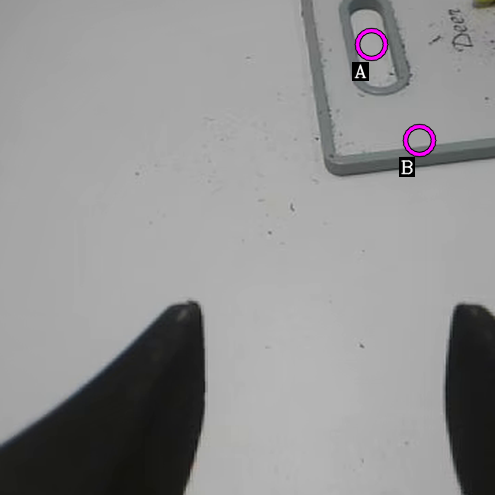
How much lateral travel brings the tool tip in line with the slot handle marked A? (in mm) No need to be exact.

Best guess: 40 mm to the right.

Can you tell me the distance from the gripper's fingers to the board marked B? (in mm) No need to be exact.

Distance is 320 mm.

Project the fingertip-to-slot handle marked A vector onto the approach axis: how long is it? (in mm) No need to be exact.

Looks like 390 mm.

